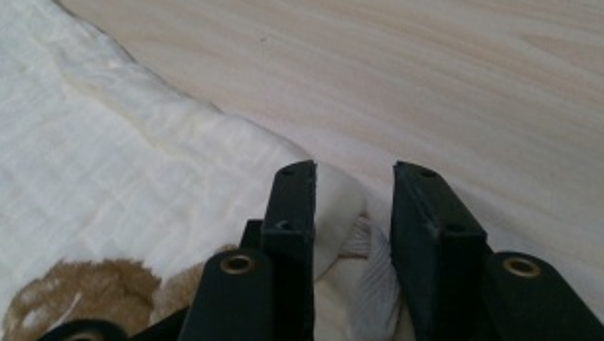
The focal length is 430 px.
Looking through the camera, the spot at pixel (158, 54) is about 16.7 centimetres away.
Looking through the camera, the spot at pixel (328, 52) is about 14.9 centimetres away.
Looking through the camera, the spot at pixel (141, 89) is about 15.9 centimetres away.
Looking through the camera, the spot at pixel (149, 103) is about 15.5 centimetres away.
